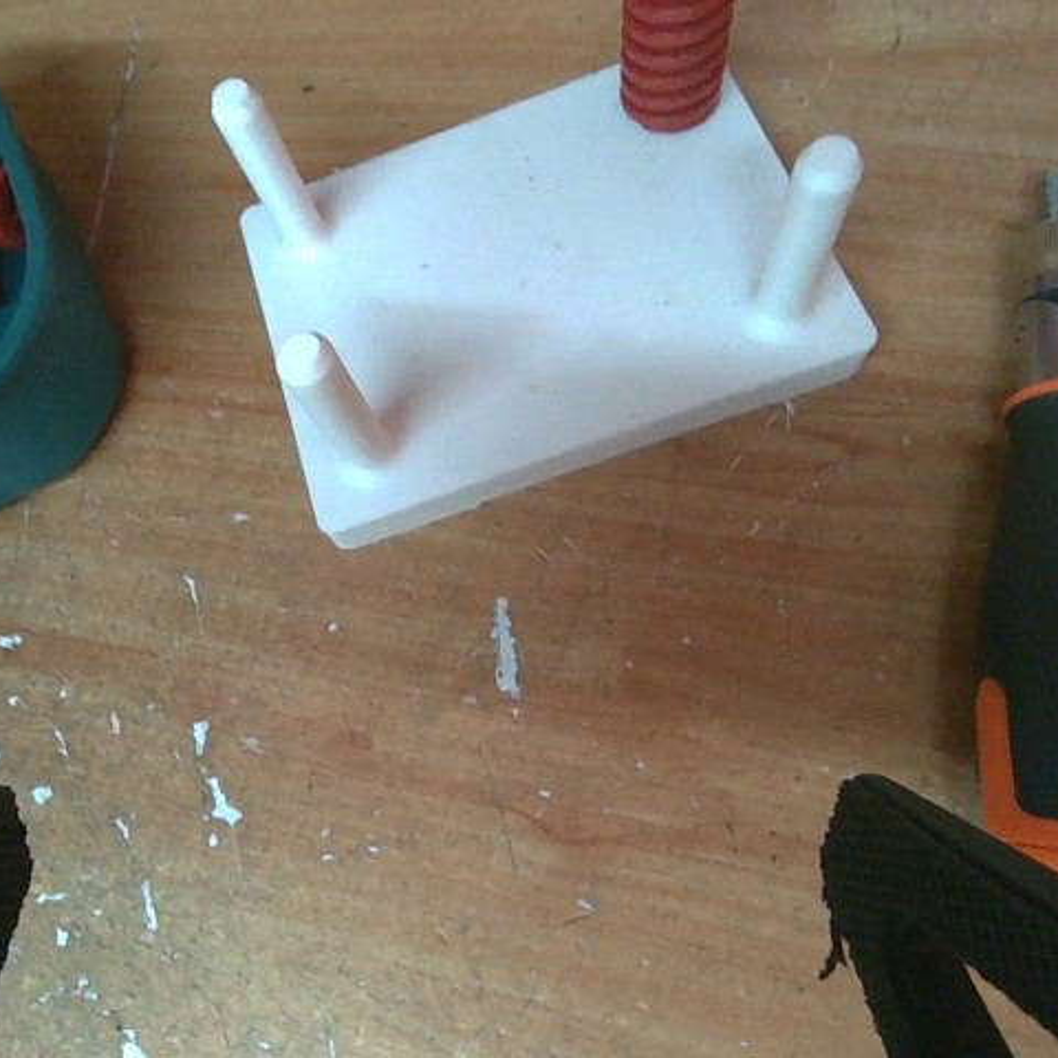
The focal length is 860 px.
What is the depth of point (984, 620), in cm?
20.0
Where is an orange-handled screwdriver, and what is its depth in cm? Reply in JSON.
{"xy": [1052, 699], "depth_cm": 17.8}
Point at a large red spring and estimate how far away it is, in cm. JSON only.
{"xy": [675, 42], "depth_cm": 22.9}
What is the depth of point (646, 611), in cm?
23.1
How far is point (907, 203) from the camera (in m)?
0.251
